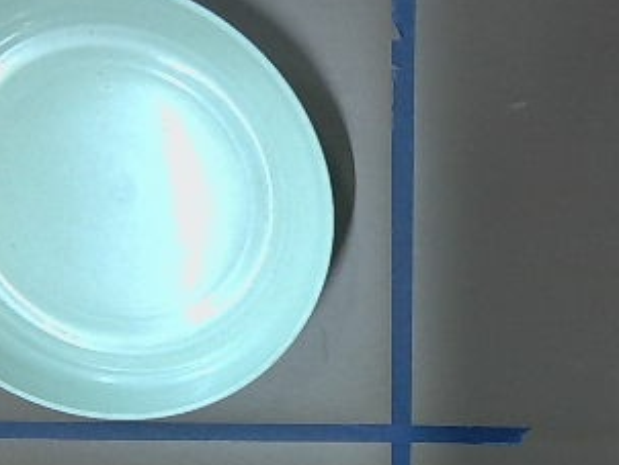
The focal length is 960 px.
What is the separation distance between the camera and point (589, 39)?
15.75 inches

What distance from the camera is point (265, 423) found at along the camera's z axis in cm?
47.4

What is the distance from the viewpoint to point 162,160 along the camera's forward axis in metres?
0.434

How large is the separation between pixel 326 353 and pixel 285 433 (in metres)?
0.049

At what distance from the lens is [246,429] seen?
47.7 cm

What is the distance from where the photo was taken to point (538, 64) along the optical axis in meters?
0.406

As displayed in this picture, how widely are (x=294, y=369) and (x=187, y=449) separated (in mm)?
71

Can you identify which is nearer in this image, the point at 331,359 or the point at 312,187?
the point at 312,187

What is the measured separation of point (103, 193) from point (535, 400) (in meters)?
0.223

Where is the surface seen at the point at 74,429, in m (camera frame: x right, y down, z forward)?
(-0.115, 0.098, 0.488)

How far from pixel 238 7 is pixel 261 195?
8.0 cm

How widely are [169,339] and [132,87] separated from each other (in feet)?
0.379

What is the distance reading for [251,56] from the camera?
1.310 feet

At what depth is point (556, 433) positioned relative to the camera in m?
0.457

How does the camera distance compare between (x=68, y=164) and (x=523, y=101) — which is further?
(x=68, y=164)

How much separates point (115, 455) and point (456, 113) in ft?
0.789

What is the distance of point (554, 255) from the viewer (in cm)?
43.0

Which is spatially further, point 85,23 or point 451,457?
point 451,457

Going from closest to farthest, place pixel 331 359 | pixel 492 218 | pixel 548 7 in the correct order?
pixel 548 7
pixel 492 218
pixel 331 359

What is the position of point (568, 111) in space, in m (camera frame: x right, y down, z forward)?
(0.113, -0.053, 0.410)

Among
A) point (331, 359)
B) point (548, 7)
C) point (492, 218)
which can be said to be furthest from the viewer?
point (331, 359)

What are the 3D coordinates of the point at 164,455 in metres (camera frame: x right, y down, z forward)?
(-0.071, 0.112, 0.487)

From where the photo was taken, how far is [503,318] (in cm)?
44.2
